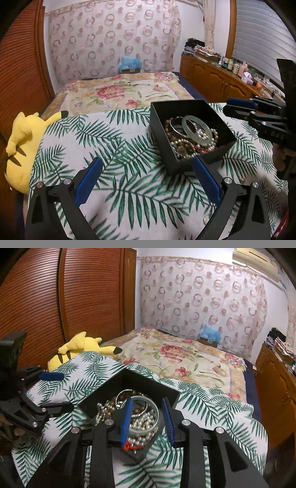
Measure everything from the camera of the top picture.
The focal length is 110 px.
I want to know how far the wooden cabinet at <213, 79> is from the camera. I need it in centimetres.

129.0cm

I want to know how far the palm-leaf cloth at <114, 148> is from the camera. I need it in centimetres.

20.4cm

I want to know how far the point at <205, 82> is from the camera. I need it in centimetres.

145.2cm

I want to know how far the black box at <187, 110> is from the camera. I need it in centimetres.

24.3cm

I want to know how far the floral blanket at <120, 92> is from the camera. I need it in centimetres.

94.8cm

